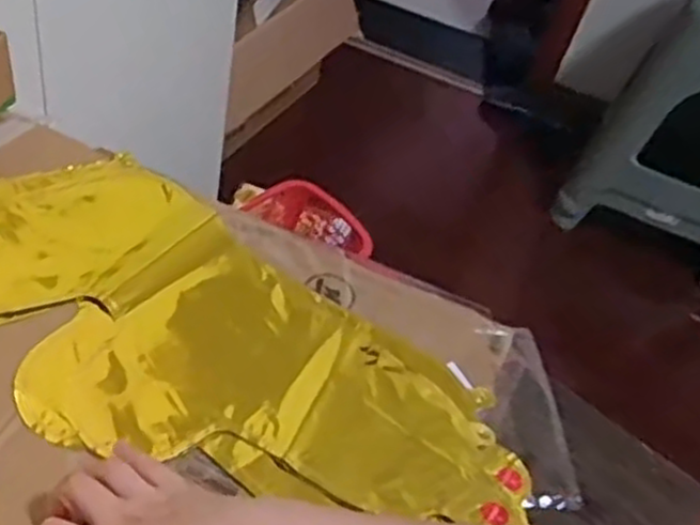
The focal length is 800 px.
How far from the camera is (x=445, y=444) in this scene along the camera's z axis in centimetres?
52.6

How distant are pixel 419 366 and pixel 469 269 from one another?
164.8 centimetres

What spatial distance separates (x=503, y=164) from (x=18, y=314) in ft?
5.393

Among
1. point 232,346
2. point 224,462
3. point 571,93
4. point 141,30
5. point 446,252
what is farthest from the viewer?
point 446,252

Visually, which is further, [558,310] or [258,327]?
[558,310]

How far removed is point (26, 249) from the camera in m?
0.560

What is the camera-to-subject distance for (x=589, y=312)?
2073 mm

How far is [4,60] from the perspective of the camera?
2.086 ft

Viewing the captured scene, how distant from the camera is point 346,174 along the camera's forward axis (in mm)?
2080

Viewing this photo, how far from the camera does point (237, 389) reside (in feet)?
1.686

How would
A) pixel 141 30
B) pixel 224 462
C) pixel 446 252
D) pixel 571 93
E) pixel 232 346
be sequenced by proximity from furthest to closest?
pixel 446 252, pixel 571 93, pixel 141 30, pixel 232 346, pixel 224 462

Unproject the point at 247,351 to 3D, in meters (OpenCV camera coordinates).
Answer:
(-0.070, 0.060, 0.534)

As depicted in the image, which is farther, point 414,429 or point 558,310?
point 558,310

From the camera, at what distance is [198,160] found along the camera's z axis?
1.506 meters

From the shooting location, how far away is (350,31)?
6.555 feet

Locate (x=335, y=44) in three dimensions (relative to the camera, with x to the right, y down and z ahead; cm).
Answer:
(-4.7, -53.1, 200.1)

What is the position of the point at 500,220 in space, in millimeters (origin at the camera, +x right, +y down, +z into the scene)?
(350, -101, 2105)

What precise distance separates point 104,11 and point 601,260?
1.233 meters

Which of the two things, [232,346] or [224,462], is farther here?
[232,346]

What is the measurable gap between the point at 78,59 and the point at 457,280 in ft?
3.900

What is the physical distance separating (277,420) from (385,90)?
167.8 cm

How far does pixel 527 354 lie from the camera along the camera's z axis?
1.932 feet

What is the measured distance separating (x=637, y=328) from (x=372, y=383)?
1.592m
